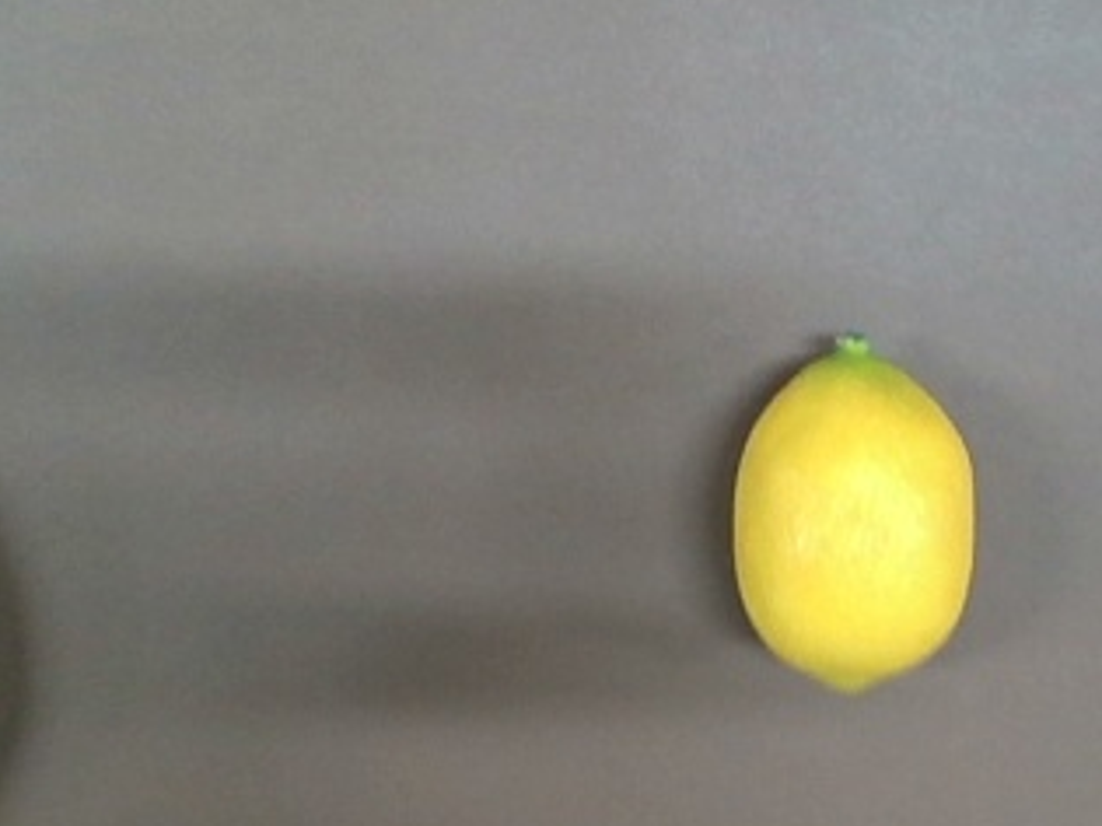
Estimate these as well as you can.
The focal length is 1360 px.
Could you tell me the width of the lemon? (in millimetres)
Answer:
61 millimeters.
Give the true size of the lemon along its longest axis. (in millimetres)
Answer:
93 millimeters.
